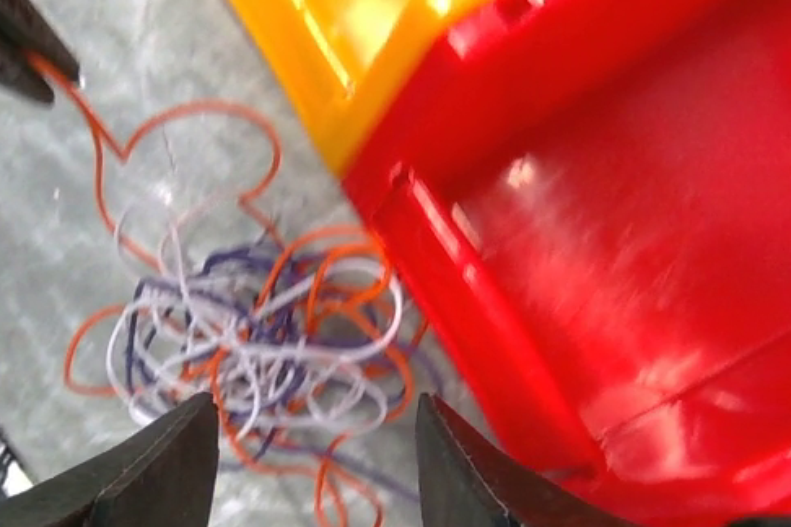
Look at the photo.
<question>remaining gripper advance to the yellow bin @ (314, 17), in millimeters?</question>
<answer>roughly 105 mm</answer>
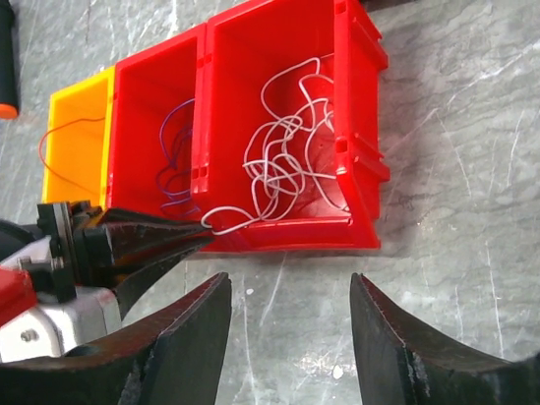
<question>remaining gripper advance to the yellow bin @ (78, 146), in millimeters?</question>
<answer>roughly 276 mm</answer>
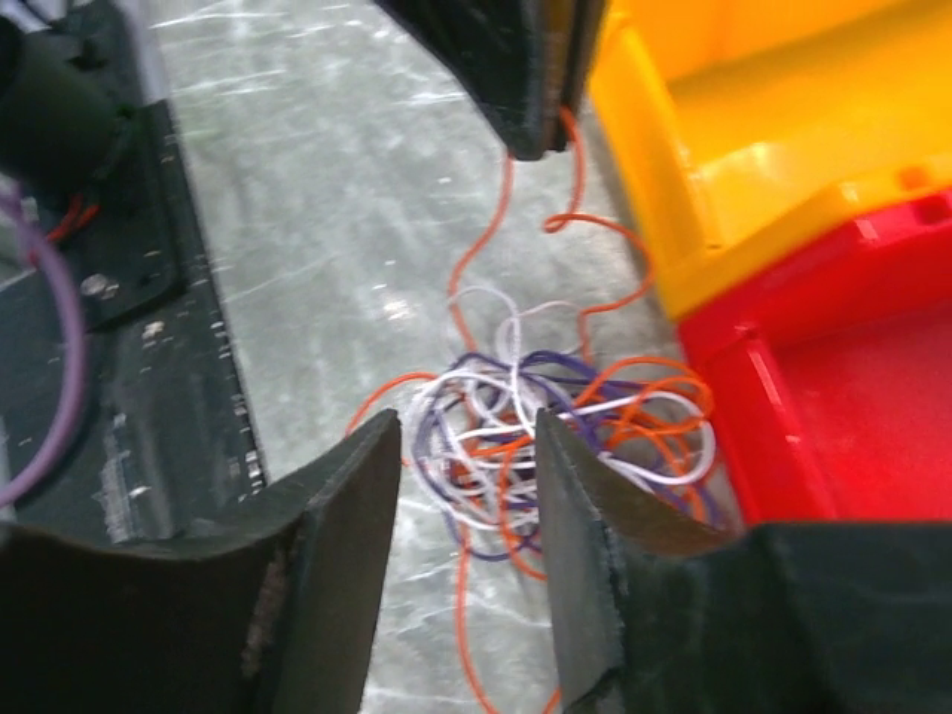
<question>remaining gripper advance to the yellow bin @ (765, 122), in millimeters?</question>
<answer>roughly 139 mm</answer>
